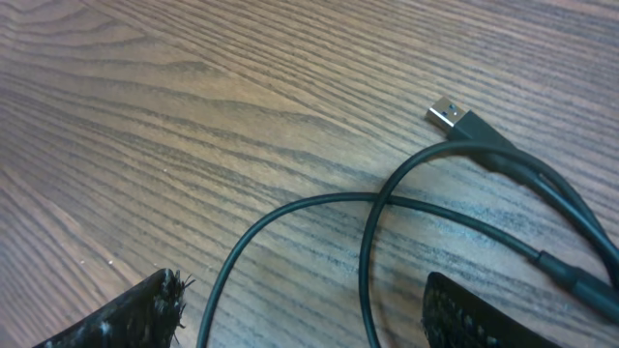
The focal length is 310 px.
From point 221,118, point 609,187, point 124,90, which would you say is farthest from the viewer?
point 124,90

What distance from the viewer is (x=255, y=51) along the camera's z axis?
0.177m

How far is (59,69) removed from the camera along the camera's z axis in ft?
0.704

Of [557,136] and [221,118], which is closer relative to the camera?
[557,136]

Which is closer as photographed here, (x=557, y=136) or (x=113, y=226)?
(x=557, y=136)

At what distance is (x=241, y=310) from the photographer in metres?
0.149

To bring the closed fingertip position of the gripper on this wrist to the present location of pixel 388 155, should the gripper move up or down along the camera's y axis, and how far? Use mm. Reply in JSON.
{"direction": "up", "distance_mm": 43}

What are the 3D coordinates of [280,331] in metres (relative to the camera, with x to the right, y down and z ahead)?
(-0.012, 0.072, 0.142)

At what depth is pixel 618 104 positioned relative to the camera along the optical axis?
12.8cm

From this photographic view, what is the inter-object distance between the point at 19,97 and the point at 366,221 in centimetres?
25.2

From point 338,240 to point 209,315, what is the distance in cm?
7.3

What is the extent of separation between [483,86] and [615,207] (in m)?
0.069

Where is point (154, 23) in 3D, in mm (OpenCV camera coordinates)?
(-99, -96, 201)

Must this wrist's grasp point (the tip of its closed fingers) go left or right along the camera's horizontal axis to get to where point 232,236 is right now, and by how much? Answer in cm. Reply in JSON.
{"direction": "left", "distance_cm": 3.7}

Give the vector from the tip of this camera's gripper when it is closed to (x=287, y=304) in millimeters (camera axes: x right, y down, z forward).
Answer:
(-9, 26, 49)

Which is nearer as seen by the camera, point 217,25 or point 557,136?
point 557,136

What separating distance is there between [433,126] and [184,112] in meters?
0.135

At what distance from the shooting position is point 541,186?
12.6 cm

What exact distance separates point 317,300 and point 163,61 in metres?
0.165

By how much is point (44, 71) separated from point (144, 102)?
94 mm

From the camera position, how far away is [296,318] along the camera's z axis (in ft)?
0.466

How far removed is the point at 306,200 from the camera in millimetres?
152

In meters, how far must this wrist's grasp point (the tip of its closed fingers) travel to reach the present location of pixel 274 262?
0.058

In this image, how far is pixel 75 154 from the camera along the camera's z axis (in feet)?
0.639

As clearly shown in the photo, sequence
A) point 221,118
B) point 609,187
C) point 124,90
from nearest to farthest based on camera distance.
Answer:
point 609,187, point 221,118, point 124,90

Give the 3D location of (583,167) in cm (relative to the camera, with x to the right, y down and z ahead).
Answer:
(11.3, -0.2, 12.6)

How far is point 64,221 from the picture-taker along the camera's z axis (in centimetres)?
18.6
